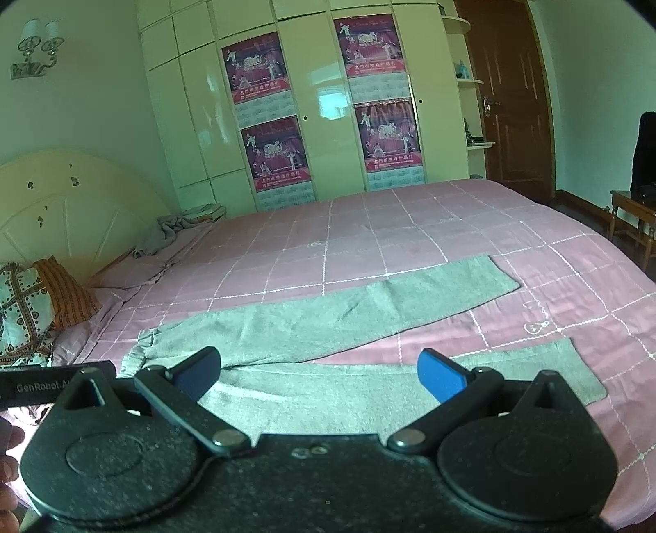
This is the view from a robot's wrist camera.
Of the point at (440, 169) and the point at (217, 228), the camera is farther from the point at (440, 169).
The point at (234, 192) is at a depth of 204 centimeters.
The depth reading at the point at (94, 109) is 112 centimeters.
